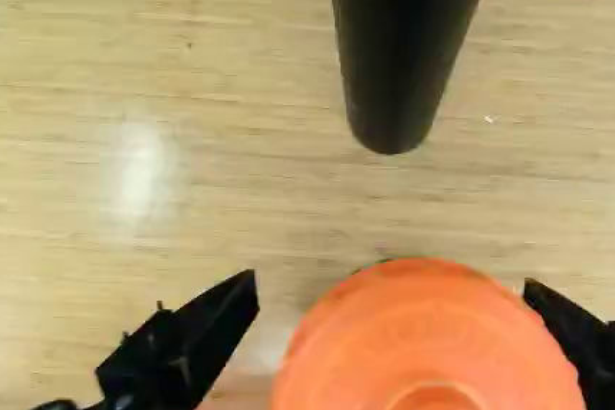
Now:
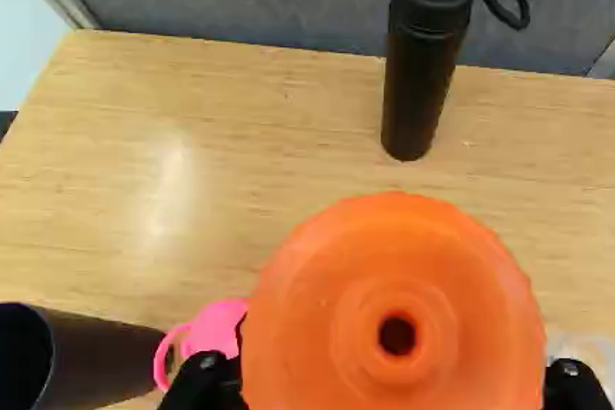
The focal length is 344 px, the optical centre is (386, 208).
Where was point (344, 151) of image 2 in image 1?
[289, 140]
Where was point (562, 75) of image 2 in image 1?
out of view
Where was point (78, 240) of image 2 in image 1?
out of view
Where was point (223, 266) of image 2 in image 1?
[94, 351]
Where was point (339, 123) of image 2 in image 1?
[281, 89]
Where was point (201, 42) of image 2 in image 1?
out of view
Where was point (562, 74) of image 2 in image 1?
out of view
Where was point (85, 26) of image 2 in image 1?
out of view
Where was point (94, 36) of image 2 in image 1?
out of view
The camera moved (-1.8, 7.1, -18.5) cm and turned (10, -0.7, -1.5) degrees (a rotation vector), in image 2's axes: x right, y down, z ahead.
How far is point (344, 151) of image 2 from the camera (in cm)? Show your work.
Match in image 1: (289, 140)
Lens distortion: small
Without the rotation = (289, 140) rotated by (-10, 0.7, 1.5) degrees = (296, 199)
Shift in x = 296 - 344 = -48 px
Pixels from centre = 296 - 386 = -90 px
Depth = (focal length · move right - pixels from centre · move ahead) / shift = (344 · (-1.8) - (-90) · (-18.5)) / (-48) = (-619.2 - 1665) / (-48) = -2284.2 / (-48) = 47.6 cm
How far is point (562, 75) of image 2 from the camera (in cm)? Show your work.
Match in image 1: out of view, so can't triangulate
Estimated depth ≈ 54.6 cm
